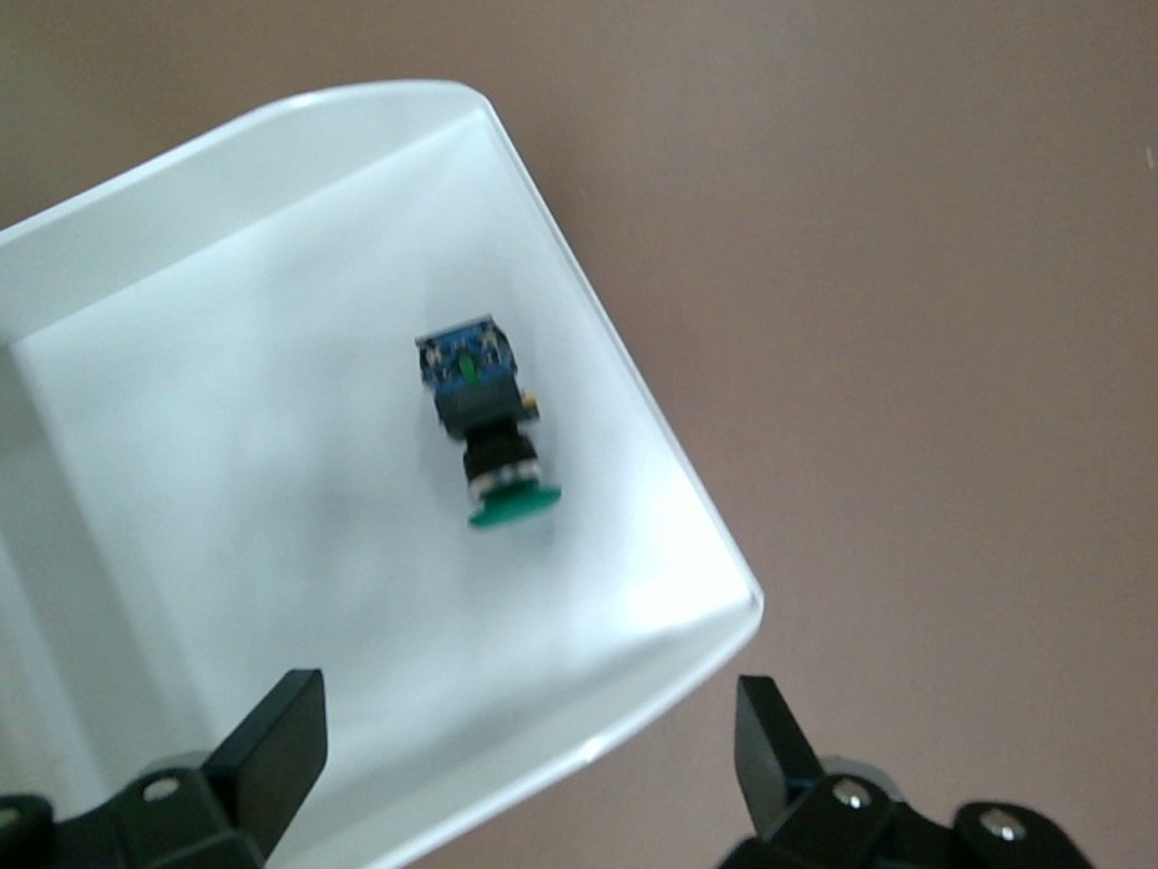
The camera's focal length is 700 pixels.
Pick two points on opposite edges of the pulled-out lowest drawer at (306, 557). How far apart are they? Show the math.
Real size ≈ 27.5 cm
Opposite edges: (99, 187), (461, 833)
Size in pixels = √((461 − 99)² + (833 − 187)²) = 741 px
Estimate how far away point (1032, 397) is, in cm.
35.7
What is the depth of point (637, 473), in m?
0.317
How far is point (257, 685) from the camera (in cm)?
31.0
